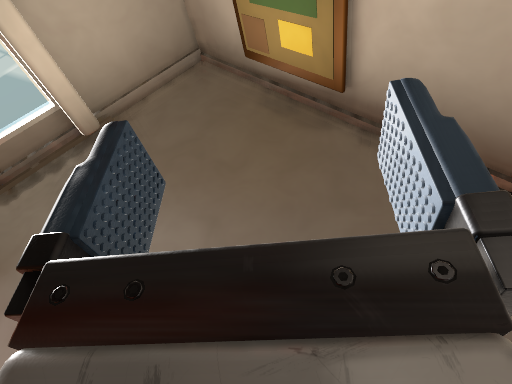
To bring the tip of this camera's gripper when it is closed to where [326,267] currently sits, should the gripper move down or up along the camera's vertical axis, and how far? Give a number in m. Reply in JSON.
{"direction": "down", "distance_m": 0.036}

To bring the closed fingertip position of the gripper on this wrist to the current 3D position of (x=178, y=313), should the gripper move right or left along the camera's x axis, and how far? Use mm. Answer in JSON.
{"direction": "left", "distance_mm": 16}

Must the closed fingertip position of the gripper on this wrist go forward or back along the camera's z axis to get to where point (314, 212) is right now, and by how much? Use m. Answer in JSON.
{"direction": "forward", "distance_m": 1.919}

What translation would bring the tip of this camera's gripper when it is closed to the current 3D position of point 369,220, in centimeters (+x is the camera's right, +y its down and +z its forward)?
(68.3, 19.3, 181.1)

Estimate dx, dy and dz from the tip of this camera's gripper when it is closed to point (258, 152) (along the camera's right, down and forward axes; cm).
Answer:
(1.8, -28.3, 234.9)

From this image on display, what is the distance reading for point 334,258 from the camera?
64 mm

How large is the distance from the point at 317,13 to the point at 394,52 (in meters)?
0.527

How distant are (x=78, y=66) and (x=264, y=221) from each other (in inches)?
84.22

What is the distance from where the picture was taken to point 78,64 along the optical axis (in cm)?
275.7

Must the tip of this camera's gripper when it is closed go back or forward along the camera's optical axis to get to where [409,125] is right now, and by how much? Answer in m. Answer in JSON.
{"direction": "back", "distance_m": 0.036}

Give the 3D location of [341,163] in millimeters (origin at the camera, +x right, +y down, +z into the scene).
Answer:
(599, -200, 2256)

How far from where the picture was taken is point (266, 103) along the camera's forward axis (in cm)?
283.8

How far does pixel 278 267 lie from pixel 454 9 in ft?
6.367

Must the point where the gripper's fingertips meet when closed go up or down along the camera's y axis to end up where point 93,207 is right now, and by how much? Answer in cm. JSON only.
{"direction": "down", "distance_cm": 2.6}

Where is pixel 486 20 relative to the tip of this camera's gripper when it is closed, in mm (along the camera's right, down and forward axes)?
(1044, -757, 1329)

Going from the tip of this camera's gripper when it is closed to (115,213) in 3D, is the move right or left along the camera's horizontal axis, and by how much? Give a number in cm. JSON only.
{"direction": "left", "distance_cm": 4.9}

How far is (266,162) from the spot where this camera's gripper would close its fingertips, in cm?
227.8

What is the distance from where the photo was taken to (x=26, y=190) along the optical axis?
2.722 m

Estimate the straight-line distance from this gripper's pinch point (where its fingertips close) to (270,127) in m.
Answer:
2.555

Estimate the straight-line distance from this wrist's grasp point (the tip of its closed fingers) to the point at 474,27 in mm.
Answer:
1876
